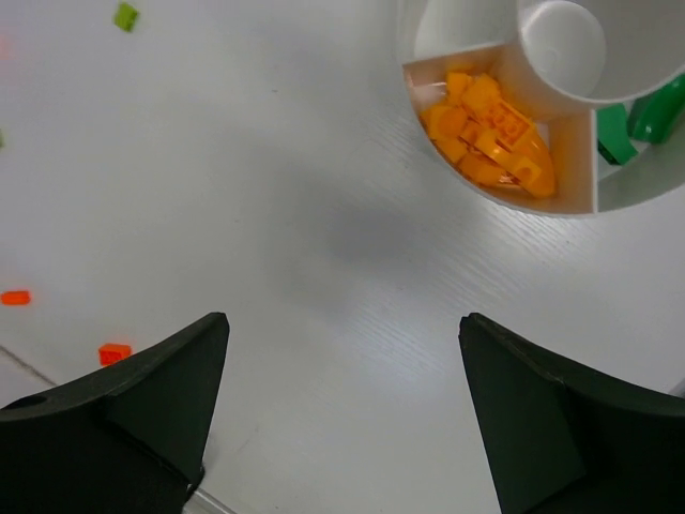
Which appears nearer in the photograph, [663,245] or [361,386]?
[663,245]

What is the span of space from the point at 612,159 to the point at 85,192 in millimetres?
361

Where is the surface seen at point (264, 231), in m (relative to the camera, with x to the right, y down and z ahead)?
(-0.062, -0.022, 0.305)

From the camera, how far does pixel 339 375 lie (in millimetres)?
323

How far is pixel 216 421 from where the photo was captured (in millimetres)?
357

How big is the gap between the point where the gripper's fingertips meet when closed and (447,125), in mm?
116

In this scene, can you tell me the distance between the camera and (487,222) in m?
0.274

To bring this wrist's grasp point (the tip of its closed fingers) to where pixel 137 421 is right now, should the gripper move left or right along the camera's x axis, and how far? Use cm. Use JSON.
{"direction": "left", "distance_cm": 4.1}

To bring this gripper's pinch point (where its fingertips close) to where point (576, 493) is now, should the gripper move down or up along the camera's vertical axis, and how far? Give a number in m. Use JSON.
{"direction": "down", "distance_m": 0.020}

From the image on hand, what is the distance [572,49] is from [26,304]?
45.1 centimetres

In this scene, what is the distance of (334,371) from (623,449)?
0.893ft

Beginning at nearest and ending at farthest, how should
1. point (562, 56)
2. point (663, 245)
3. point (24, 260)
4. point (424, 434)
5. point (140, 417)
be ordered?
point (140, 417) → point (562, 56) → point (663, 245) → point (424, 434) → point (24, 260)

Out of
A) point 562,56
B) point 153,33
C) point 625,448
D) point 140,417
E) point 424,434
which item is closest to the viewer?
point 625,448

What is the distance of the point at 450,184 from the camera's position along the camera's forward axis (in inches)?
10.72

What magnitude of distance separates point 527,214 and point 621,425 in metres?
0.224

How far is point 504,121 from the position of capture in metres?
0.210

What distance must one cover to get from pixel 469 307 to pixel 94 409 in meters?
0.252

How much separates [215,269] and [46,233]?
0.152 m

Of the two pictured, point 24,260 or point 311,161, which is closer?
point 311,161

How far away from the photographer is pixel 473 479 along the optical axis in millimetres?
324

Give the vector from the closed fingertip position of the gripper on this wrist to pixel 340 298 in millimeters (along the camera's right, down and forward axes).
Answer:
(-4, 5, 158)

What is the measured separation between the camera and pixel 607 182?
0.698 feet

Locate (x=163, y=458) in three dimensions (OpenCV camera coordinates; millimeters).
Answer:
(-43, 46, 97)

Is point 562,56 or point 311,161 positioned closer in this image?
point 562,56

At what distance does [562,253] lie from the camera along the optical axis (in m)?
0.269

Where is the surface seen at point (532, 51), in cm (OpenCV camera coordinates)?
(9.7, -11.2, 22.3)

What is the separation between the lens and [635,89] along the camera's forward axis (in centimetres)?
14.4
